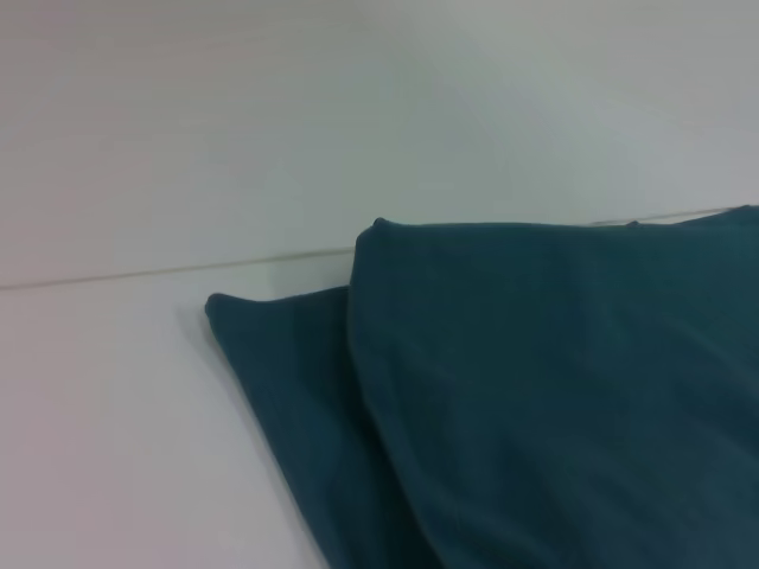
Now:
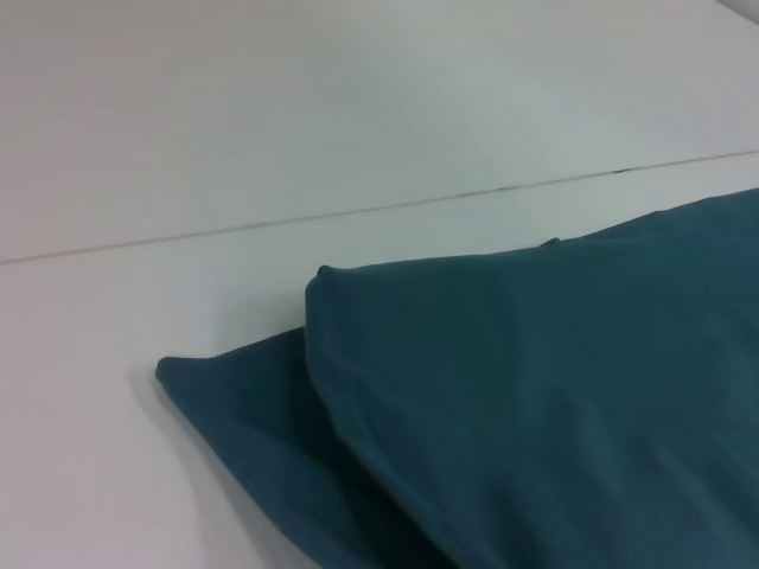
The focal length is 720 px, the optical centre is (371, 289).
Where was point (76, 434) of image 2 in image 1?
[75, 496]
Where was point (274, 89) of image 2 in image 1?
[342, 108]
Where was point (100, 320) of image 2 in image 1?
[122, 357]
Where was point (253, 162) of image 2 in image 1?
[312, 185]
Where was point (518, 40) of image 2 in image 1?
[613, 63]
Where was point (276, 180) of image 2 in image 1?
[337, 205]
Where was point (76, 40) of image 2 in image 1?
[136, 53]
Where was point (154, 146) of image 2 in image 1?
[206, 164]
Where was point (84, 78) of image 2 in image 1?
[140, 92]
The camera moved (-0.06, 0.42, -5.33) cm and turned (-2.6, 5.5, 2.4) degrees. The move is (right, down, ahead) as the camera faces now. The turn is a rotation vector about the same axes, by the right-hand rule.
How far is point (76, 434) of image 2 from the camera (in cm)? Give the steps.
In image 1: (75, 496)
Lens distortion: small
With the camera's turn undone = (75, 496) rotated by (2.6, -5.5, -2.4) degrees = (4, 483)
Parallax in x = 4 - 76 = -72 px
Pixels from centre = 4 - 371 = -367 px
Depth = (focal length × move right - pixels from centre × move ahead) / parallax = (720 × (-0.06) - (-367) × (-5.33)) / (-72) = (-43.2 - 1956.11) / (-72) = -1999.31 / (-72) = 27.8 cm
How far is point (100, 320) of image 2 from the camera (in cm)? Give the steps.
In image 1: (122, 357)
Lens distortion: small
With the camera's turn undone = (122, 357) rotated by (2.6, -5.5, -2.4) degrees = (45, 338)
Parallax in x = 45 - 100 = -55 px
Pixels from centre = 45 - 371 = -326 px
Depth = (focal length × move right - pixels from centre × move ahead) / parallax = (720 × (-0.06) - (-326) × (-5.33)) / (-55) = (-43.2 - 1737.58) / (-55) = -1780.78 / (-55) = 32.4 cm
